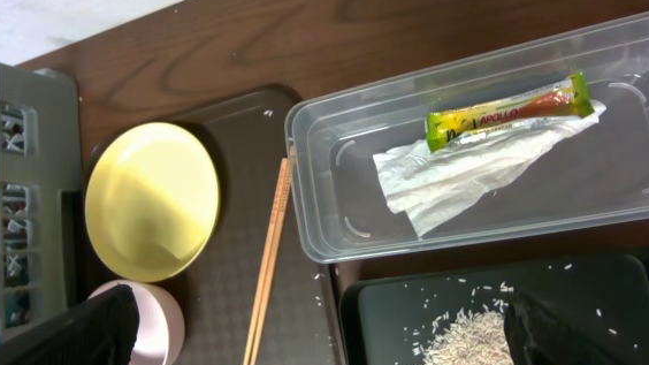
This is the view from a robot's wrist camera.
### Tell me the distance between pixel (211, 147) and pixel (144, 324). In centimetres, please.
22 centimetres

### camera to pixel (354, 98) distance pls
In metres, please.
0.31 metres

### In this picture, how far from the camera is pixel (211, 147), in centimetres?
44 centimetres

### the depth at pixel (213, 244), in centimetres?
42 centimetres

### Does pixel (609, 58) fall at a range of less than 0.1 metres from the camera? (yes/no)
no

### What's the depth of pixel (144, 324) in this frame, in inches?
17 inches

